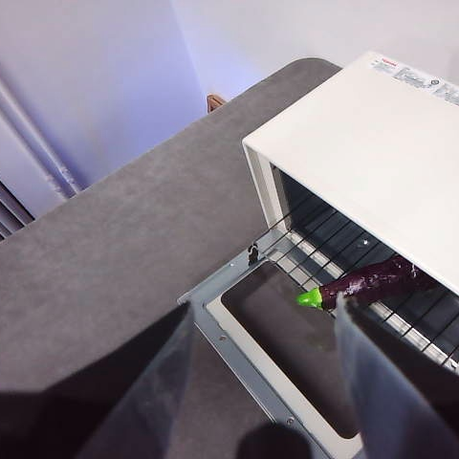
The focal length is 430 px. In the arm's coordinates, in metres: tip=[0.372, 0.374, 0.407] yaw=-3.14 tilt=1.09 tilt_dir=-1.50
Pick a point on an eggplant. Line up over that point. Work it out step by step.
Eggplant: at (376, 281)
Where the gripper would land: below the picture
Error right in the picture ≈ 0.078 m
Error up in the picture ≈ 0.175 m
Picture right, in the arm's axes = (cos(yaw), sin(yaw)) = (cos(-3.14), sin(-3.14)) = (-1.000, -0.002)
Picture up, in the arm's axes = (-sin(yaw), cos(yaw)) = (0.002, -1.000)
Move = error right × picture right + error up × picture up = 0.078 × (-1.000, -0.002) + 0.175 × (0.002, -1.000) = (-0.078, -0.175) m
Goal = tip + move = (0.372, 0.374) + (-0.078, -0.175) = (0.294, 0.199) m
Length of the move = √((-0.078)² + (-0.175)²) = 0.192 m
Lined up already (within 0.02 m)? 0.192 ≥ 0.02, so no
